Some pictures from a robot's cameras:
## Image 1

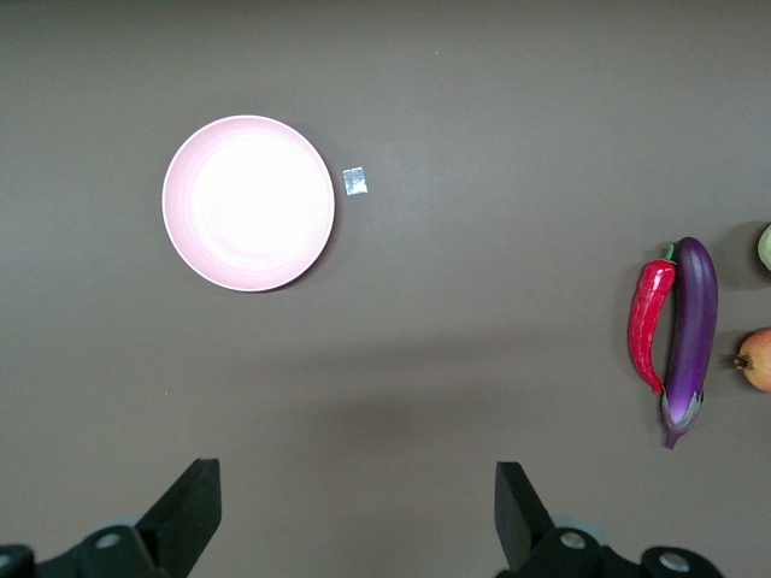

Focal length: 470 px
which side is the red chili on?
right
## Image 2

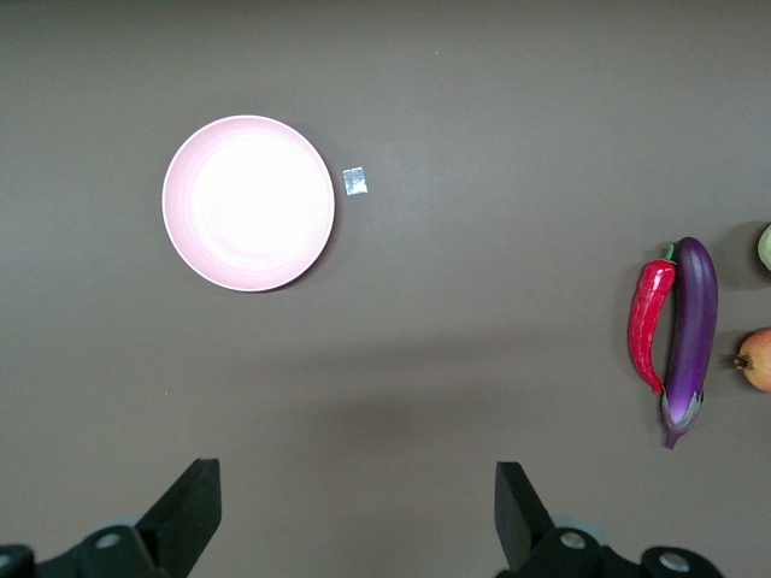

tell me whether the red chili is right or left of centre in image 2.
right
